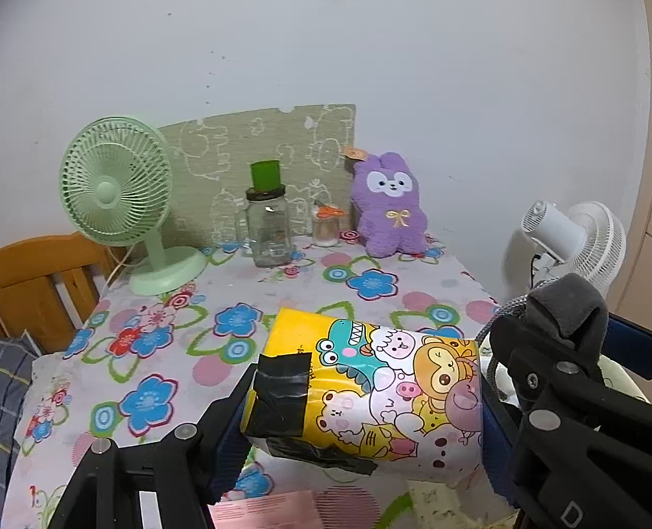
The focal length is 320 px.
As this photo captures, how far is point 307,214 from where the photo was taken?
69.8cm

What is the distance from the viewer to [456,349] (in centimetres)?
9.9

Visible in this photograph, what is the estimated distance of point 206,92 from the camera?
1.796 ft

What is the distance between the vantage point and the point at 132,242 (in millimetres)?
476

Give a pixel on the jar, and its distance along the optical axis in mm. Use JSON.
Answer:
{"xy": [269, 231], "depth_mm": 548}

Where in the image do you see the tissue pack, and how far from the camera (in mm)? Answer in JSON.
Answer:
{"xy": [374, 389], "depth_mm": 90}

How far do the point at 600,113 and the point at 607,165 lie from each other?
0.187m

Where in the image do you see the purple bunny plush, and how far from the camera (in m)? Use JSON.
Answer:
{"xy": [390, 210], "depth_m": 0.574}

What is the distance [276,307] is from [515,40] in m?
0.819

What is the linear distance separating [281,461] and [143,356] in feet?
0.854

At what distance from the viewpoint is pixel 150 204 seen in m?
0.434

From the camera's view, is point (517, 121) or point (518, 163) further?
point (518, 163)

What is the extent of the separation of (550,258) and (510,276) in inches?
8.65

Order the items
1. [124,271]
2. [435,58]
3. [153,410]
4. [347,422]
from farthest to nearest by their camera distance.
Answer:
1. [124,271]
2. [435,58]
3. [153,410]
4. [347,422]

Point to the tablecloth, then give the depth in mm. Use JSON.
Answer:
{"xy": [205, 337], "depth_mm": 413}

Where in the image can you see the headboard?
(25,282)

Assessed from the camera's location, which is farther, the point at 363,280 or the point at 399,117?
the point at 399,117

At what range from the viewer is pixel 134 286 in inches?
21.16

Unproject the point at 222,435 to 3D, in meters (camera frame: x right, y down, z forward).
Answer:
(-0.029, 0.045, 0.073)

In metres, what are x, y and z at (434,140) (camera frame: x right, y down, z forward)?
(0.237, -0.285, 0.649)

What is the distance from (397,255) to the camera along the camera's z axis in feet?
1.953

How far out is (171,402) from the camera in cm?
31.2
